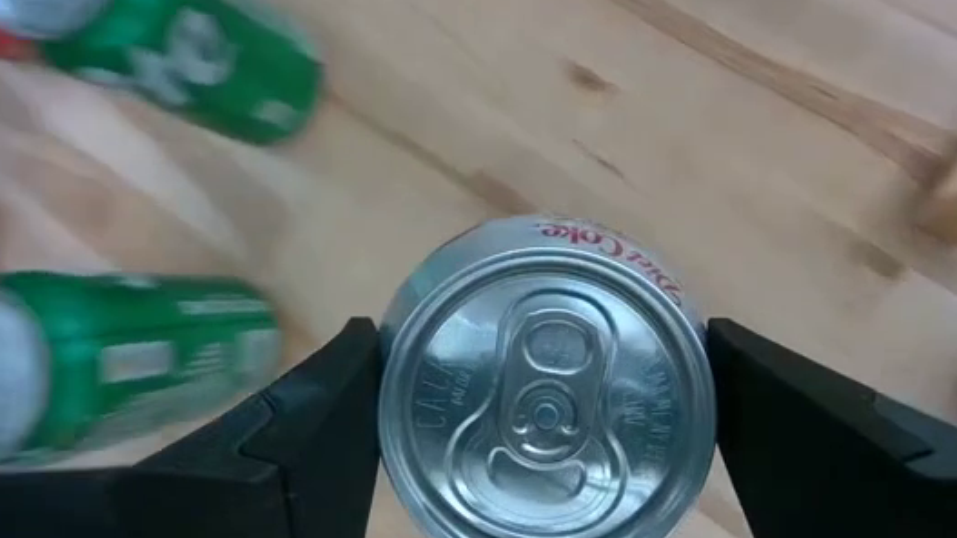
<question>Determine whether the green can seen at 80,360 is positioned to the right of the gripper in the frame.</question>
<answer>No.</answer>
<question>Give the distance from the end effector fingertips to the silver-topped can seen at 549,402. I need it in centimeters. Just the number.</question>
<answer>1.5</answer>
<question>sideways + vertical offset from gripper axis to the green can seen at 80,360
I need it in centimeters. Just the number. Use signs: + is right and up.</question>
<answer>[-14.3, -4.0]</answer>
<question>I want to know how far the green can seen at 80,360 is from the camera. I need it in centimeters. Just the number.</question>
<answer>18.1</answer>
